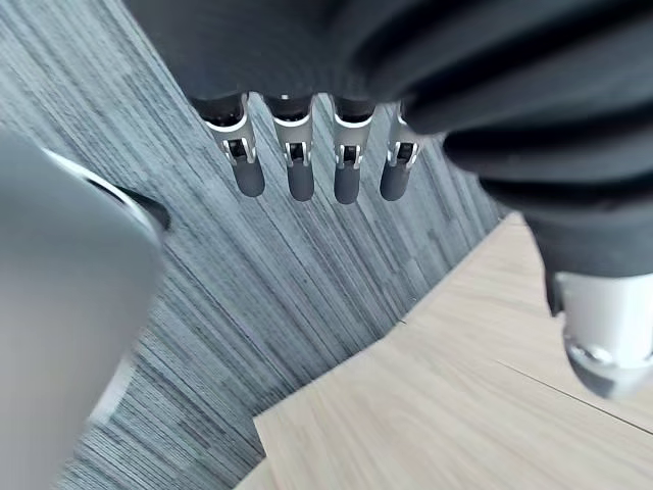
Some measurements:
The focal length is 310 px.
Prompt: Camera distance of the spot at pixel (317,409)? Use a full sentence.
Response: Looking through the camera, the spot at pixel (317,409) is about 26.1 in away.

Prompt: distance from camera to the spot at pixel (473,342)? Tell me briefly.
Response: The depth of the spot at pixel (473,342) is 24.7 in.

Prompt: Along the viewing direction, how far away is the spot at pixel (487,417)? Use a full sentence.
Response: In this image, the depth of the spot at pixel (487,417) is roughly 19.1 in.

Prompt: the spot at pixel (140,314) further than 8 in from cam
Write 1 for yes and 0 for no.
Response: 0

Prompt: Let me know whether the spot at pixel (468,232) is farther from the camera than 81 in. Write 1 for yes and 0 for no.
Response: 0

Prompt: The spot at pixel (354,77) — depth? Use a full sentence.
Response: The picture puts the spot at pixel (354,77) at a depth of 2.4 in.

